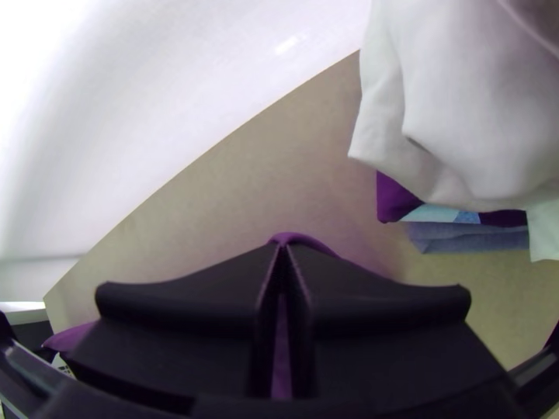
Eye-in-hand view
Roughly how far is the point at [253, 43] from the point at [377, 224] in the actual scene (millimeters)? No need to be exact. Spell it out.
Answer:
two hundred four millimetres
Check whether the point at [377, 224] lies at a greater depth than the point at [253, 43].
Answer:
no
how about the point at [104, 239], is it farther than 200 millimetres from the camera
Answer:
yes
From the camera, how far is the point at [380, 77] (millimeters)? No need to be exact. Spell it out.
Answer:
eighty-eight millimetres
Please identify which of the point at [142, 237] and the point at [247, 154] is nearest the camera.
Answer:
the point at [247, 154]
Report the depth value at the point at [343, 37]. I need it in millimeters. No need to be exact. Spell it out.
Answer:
one hundred ninety-three millimetres
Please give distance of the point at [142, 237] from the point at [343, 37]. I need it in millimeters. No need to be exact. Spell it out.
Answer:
two hundred ninety-eight millimetres
